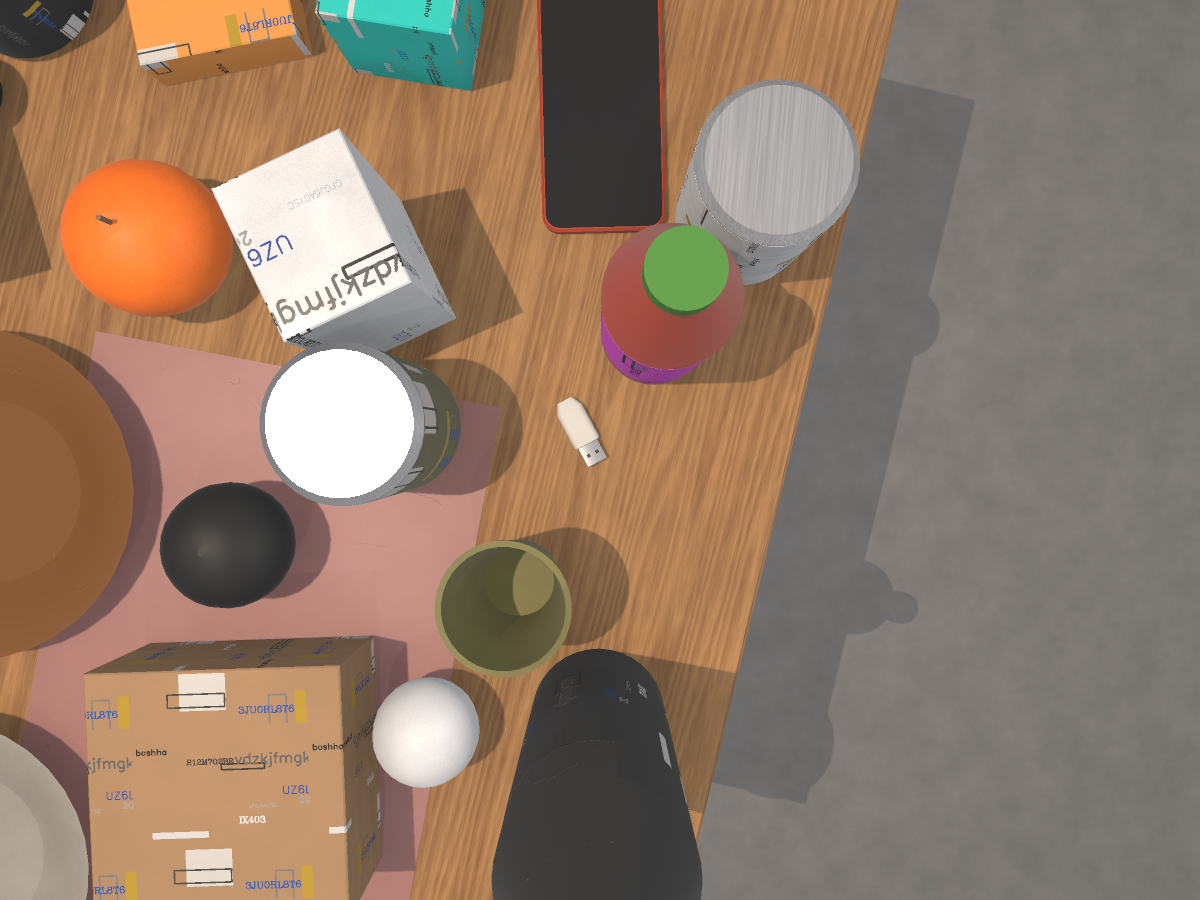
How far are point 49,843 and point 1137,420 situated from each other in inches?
59.26

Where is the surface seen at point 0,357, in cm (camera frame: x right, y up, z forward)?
(-33.0, 5.1, 47.9)

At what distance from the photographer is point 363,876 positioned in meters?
0.461

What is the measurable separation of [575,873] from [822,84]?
1.398 ft

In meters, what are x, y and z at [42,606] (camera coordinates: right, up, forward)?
(-0.310, -0.087, 0.483)

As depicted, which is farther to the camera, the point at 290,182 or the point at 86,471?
the point at 86,471

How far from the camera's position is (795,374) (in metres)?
0.495

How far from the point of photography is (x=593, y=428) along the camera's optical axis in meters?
0.490

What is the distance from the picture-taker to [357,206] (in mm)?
376

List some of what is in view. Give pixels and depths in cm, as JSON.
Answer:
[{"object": "cup", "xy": [503, 608], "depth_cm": 49.4}, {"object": "box", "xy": [234, 770], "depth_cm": 43.2}]

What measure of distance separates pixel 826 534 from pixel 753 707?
303 millimetres

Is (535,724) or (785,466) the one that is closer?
(535,724)

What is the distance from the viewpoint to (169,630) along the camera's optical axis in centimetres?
49.7

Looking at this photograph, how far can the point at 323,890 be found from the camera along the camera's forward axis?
1.422 feet

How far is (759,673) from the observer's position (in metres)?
1.401

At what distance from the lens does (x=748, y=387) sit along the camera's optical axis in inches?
19.51

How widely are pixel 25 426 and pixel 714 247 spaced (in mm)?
414

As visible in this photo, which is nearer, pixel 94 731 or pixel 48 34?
pixel 94 731
